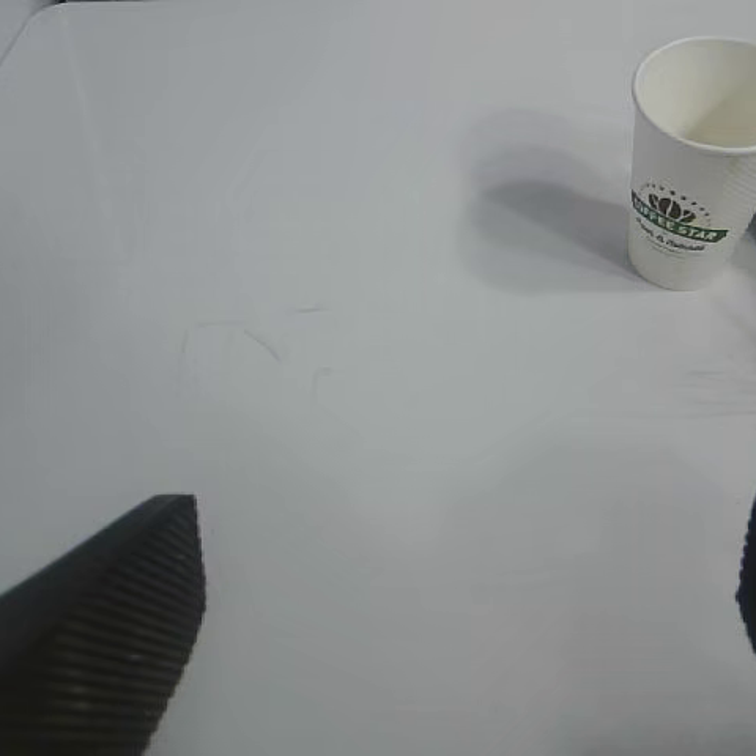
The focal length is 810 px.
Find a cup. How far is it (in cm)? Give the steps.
Pixel: (720, 103)
Edge pixels: (630, 258), (751, 44)
Apparent size = sqrt((751 - 630)^2 + (258 - 44)^2) = 246 px
Real size ≈ 13.0 cm
Depth = focal length * real size / apparent size = 810 * 13.0 / 246 = 42.8 cm
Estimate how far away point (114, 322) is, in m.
0.477
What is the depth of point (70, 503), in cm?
41.2
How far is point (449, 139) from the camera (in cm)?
56.3
